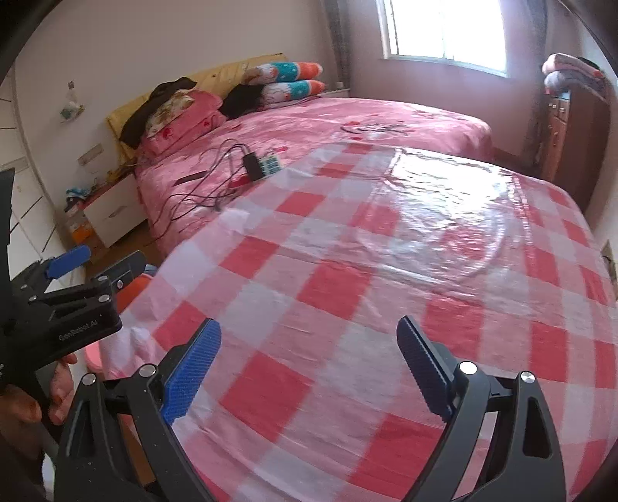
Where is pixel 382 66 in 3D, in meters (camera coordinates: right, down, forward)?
(0.814, -2.191, 2.007)

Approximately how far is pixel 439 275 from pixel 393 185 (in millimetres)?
177

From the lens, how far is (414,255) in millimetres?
228

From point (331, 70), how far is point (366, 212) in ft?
10.357

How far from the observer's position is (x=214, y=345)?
4.02 inches

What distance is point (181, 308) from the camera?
0.222 meters

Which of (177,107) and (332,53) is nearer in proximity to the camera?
(177,107)

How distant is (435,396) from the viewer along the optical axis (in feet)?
0.214

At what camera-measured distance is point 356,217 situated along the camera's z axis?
11.36 inches

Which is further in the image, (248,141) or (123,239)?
(123,239)

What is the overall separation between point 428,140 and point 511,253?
0.669 meters

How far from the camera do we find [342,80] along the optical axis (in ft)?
7.821

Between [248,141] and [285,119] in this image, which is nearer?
[248,141]

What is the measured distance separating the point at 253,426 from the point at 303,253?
0.581 feet

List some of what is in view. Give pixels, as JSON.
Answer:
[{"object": "bin", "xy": [129, 295]}]

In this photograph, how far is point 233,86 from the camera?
1769 mm

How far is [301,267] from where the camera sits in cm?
24.2

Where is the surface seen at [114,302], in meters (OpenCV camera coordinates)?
(-0.103, 0.024, 0.091)
